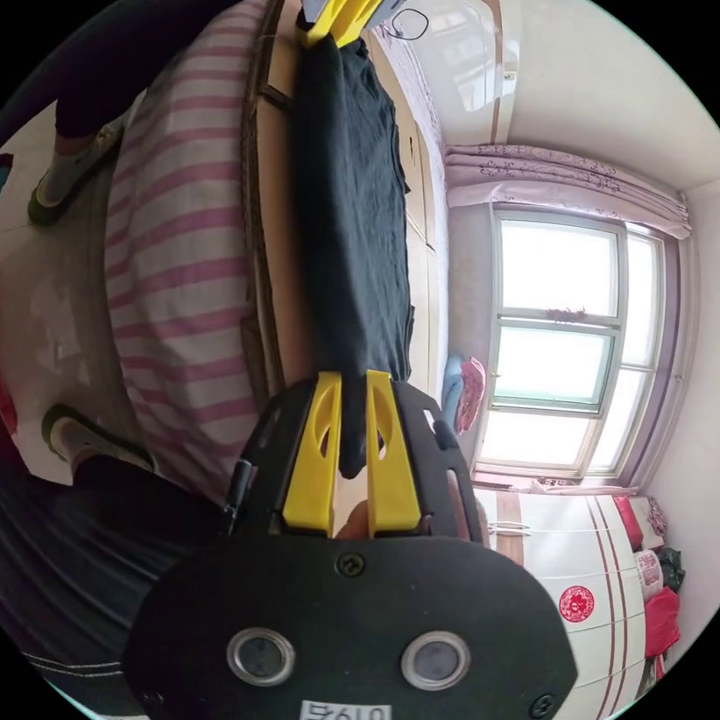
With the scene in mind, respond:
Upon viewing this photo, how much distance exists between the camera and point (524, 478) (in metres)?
3.100

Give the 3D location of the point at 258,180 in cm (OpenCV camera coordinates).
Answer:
(-8.8, -16.1, 17.5)

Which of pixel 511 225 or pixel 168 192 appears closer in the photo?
pixel 168 192

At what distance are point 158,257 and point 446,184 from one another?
302.8 cm

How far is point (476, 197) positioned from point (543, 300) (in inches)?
61.39

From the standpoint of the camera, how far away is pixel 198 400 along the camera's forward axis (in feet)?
0.745

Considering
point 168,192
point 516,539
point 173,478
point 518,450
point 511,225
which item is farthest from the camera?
point 518,450

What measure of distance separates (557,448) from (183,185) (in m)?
4.647

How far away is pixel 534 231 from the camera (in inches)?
97.35

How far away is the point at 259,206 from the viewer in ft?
0.590

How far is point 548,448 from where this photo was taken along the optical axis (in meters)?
3.083

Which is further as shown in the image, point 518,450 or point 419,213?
point 518,450

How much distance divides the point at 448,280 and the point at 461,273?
0.236m

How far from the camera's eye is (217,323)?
0.214 metres

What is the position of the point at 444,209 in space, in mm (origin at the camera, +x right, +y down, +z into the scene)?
(844, -1487, 2115)

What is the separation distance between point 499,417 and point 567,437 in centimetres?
124.4

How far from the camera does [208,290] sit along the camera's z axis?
0.673ft

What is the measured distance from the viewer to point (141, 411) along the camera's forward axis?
0.333m

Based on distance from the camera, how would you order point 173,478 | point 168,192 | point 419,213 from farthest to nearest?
point 419,213
point 173,478
point 168,192

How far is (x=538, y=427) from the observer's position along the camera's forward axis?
3.074 meters

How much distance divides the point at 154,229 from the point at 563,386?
4.148 metres

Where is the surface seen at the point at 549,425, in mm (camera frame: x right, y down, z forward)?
(2874, 933, 2996)

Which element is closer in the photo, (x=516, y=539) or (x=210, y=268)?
(x=210, y=268)
